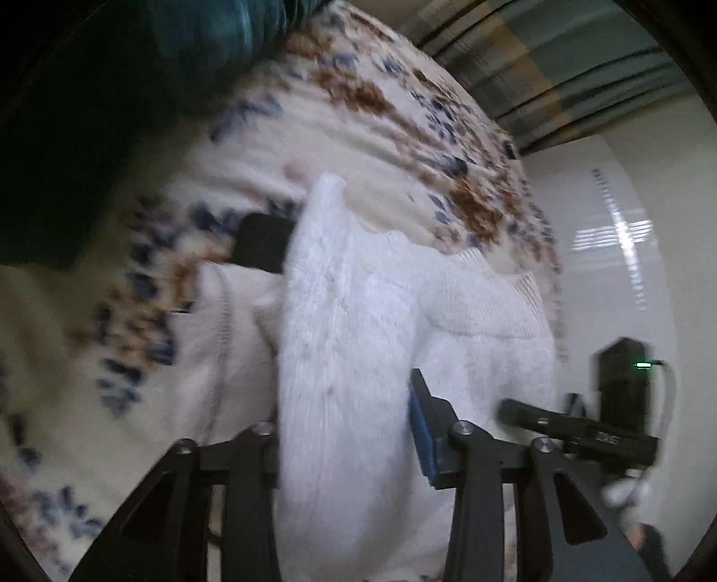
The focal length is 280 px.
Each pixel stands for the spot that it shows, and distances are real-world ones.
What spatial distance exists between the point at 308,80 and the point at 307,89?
2.9 cm

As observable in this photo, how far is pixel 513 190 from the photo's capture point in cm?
67.9

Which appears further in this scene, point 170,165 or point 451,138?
point 451,138

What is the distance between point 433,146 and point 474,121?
0.418 meters

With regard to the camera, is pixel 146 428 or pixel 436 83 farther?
pixel 436 83

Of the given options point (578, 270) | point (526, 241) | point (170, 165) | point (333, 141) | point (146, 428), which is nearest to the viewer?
point (146, 428)

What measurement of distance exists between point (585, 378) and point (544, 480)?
3.374 feet

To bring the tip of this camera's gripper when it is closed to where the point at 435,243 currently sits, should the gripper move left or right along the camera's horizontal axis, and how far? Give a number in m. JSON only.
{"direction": "right", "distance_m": 0.110}

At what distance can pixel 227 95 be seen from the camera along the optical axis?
0.236 metres

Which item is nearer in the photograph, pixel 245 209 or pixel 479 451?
pixel 479 451

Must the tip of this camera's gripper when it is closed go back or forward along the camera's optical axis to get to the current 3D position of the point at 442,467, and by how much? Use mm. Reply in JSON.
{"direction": "back", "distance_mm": 65}

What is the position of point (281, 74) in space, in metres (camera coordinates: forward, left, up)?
(0.293, 0.117, 0.342)

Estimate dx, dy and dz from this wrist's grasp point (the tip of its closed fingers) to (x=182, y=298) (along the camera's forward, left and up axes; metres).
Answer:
(0.055, 0.141, 0.037)

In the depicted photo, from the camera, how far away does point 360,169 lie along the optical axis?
33.2cm

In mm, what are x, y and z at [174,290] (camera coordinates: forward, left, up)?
(183, 148, 9)

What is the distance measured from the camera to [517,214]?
2.099ft

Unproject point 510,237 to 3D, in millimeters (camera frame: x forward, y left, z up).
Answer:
(567, -361, 152)

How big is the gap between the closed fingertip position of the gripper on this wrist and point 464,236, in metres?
0.388

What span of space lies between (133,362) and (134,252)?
0.089 meters

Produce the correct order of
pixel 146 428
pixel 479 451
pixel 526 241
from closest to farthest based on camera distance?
pixel 479 451 < pixel 146 428 < pixel 526 241

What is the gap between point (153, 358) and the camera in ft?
0.530

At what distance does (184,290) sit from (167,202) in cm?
8.6

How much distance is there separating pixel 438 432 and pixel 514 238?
647 millimetres

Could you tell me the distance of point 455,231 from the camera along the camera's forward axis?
428mm

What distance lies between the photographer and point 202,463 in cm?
6.3

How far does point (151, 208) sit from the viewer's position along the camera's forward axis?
6.97 inches

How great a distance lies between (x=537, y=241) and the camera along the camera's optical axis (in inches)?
27.97
